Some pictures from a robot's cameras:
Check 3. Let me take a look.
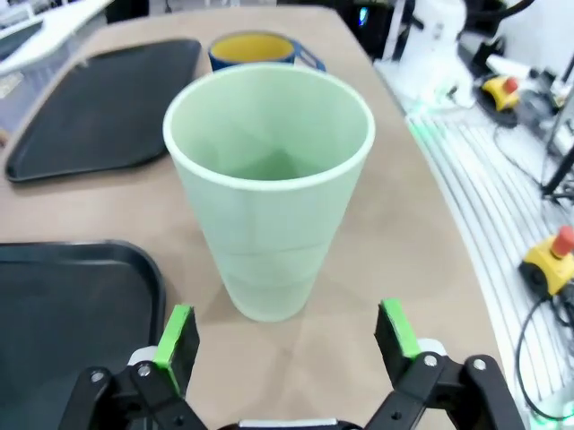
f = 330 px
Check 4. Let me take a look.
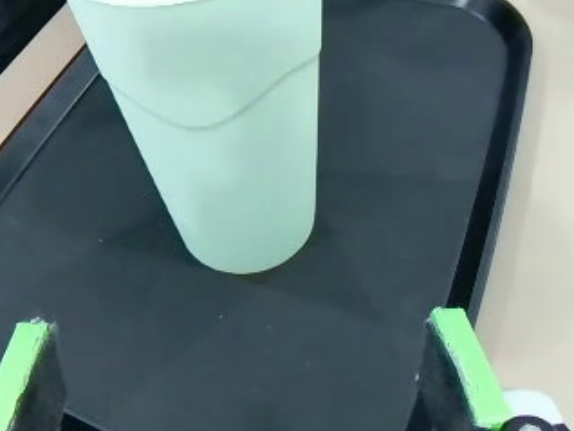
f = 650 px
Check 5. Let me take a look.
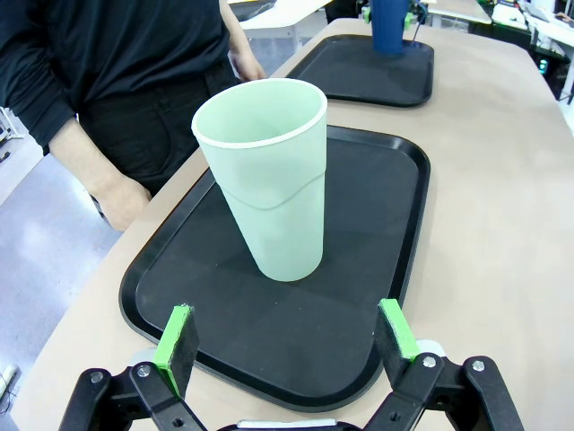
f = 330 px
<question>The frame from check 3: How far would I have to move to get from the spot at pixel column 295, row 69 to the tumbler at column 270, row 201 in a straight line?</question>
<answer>They're about 8.2 cm apart.</answer>
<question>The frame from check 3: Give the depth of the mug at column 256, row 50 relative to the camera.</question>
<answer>About 27.8 cm.</answer>
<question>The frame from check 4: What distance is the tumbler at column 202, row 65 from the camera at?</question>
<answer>Roughly 18.4 cm.</answer>
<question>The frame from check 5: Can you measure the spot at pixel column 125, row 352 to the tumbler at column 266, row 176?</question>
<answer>It's about 22.4 cm.</answer>
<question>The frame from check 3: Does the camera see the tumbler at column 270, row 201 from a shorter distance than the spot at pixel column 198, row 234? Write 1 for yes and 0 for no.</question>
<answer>1</answer>
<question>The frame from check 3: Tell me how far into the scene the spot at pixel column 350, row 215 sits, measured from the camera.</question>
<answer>It's roughly 29.9 cm from the lens.</answer>
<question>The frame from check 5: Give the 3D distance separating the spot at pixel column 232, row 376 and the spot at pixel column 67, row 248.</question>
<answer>Roughly 193.4 cm.</answer>
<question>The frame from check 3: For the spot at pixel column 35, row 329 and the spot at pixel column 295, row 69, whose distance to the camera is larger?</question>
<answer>The spot at pixel column 35, row 329 is more distant.</answer>
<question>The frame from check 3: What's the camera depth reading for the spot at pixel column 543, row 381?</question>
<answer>I'd estimate 31.5 cm.</answer>
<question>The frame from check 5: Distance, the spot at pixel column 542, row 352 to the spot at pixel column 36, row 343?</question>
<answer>They're about 193.5 cm apart.</answer>
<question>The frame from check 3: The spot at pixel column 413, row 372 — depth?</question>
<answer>About 8.5 cm.</answer>
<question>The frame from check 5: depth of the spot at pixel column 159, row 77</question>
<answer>It's 43.8 cm away.</answer>
